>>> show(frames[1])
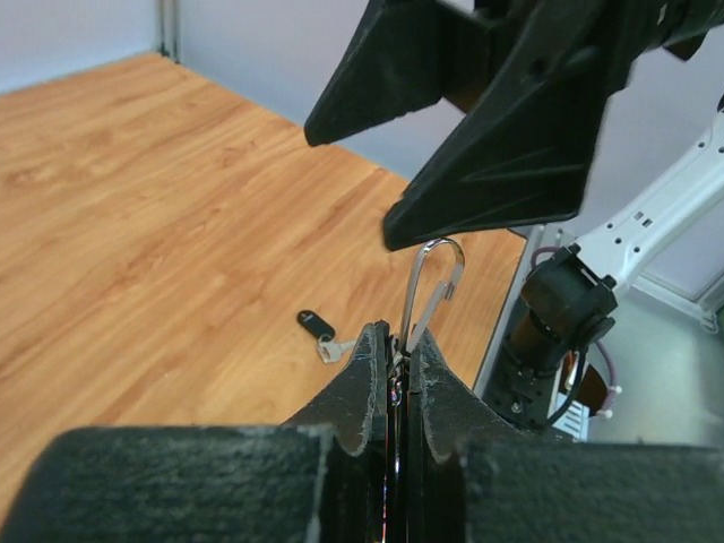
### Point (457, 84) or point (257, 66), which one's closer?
point (457, 84)

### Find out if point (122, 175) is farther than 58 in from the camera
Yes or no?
no

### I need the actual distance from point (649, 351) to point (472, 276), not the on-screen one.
10.3 in

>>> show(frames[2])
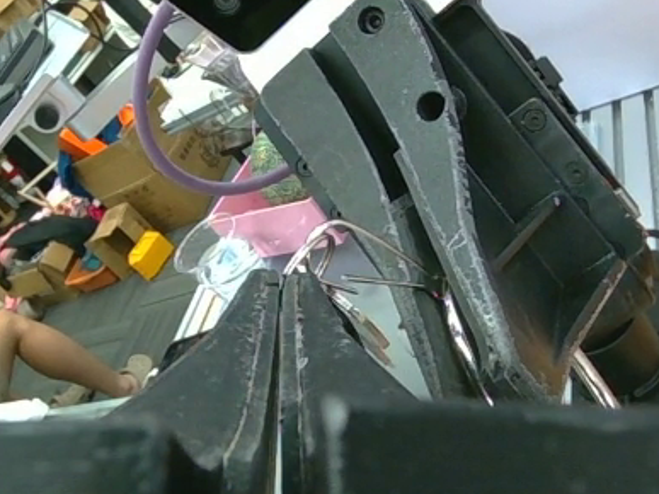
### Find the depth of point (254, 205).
36.1 in

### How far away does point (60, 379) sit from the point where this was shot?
86.9 in

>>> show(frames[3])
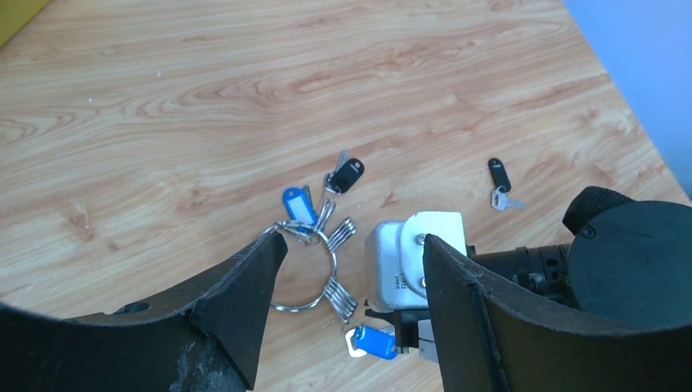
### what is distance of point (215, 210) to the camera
12.8 in

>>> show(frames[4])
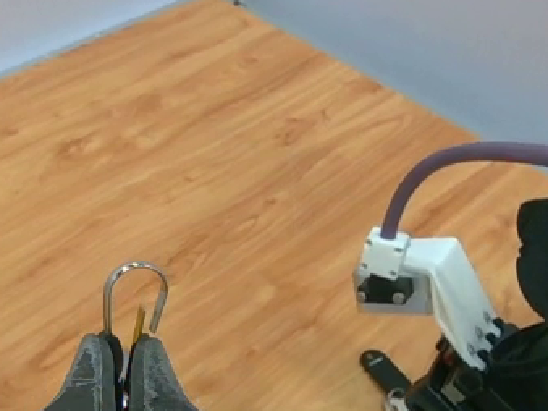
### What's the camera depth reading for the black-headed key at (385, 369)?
22.3 in

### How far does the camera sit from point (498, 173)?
31.1 in

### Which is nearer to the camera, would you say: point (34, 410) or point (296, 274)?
point (34, 410)

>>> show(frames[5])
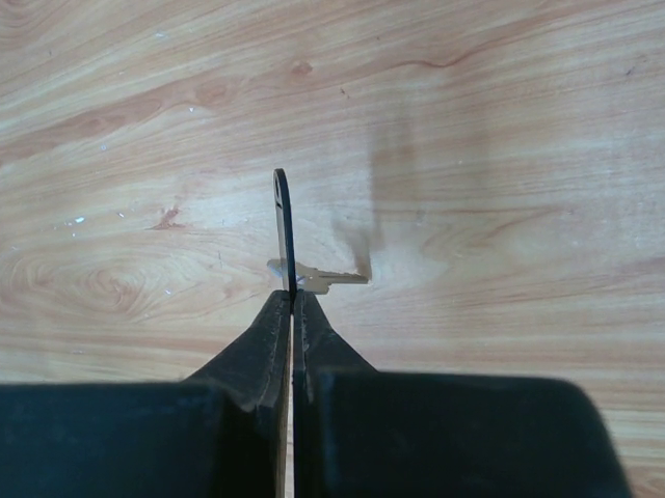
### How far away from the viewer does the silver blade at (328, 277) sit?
8.4 in

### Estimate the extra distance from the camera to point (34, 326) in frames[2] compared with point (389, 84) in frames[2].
77.0 in

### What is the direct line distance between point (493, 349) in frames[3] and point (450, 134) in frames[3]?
15.6 in

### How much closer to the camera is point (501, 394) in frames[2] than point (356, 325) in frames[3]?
7.7 in

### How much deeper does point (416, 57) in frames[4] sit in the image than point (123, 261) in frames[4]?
12.7 in

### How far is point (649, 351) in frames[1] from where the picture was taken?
24.7 in

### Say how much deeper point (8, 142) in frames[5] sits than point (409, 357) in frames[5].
2.6 in

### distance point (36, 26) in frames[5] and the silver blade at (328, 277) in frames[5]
8.9 in

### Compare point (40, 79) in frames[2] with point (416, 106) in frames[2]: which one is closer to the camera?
point (416, 106) in frames[2]

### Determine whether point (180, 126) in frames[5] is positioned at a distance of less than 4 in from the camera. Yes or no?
no

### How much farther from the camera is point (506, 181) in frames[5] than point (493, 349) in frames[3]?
3.9 in

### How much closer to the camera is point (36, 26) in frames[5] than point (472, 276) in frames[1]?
15.9 in

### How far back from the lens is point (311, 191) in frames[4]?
28.2 in

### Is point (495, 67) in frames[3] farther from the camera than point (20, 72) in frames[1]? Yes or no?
no

